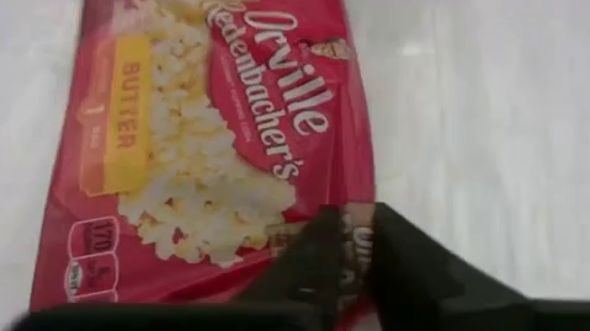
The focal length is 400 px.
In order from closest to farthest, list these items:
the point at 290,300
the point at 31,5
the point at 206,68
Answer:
the point at 290,300 < the point at 206,68 < the point at 31,5

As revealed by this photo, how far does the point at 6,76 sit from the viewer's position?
0.515 ft

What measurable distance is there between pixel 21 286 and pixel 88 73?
7.1 cm

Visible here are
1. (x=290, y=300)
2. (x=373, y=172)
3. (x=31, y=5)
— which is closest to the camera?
(x=290, y=300)

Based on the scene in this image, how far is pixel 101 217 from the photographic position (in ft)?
0.38

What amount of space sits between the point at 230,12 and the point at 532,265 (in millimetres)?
118

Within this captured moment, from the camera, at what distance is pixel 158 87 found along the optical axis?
0.425 feet

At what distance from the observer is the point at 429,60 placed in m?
0.13

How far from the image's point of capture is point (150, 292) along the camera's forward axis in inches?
4.18

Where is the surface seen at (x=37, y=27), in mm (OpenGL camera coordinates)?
(-108, 58, -168)

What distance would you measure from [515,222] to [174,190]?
3.71 inches

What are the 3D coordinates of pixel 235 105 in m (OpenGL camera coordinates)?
(-0.018, 0.018, -0.122)

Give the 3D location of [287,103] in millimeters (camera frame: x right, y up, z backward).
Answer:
(-2, 19, -119)

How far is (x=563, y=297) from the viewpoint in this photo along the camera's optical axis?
0.312ft

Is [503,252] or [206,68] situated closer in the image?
[503,252]

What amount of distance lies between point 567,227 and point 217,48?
0.11 m

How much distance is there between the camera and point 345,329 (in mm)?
96

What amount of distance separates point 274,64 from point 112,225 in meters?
0.07

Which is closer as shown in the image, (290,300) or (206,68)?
(290,300)

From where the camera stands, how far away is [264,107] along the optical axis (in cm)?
12.0

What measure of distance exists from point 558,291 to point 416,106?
6.3cm

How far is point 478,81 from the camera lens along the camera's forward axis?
12.5cm
